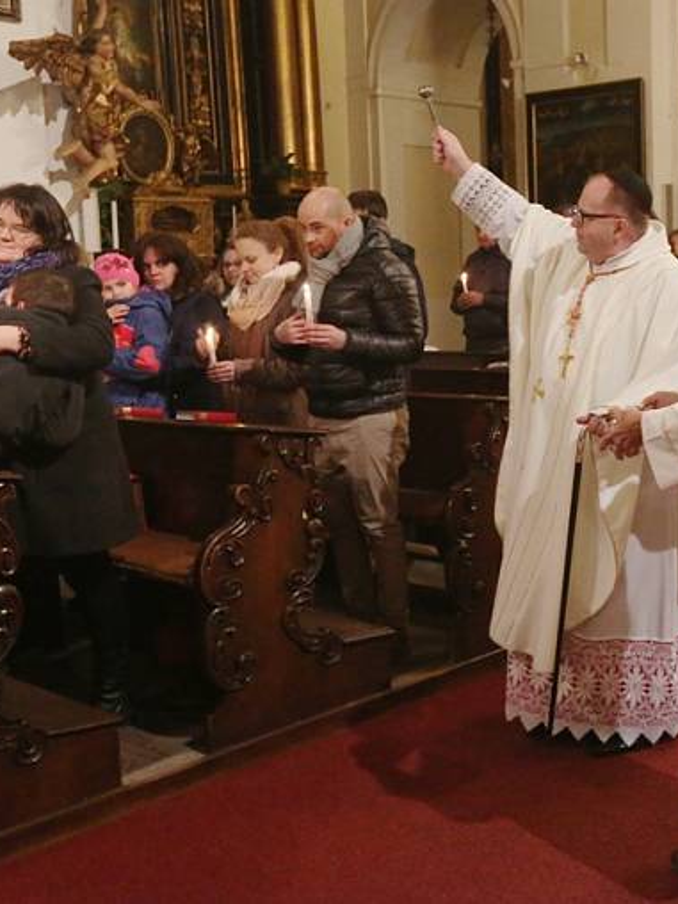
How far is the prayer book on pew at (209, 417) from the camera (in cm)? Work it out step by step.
Edge pixels: (175, 415), (237, 418)
True size ≈ 23.0 cm
Size in pixels = √((237 − 175)² + (418 − 415)²) = 62 px
Focal length ≈ 1300 px
Distance = focal length × true size / size in pixels = 1300 × 23.0 / 62 = 482.3 cm
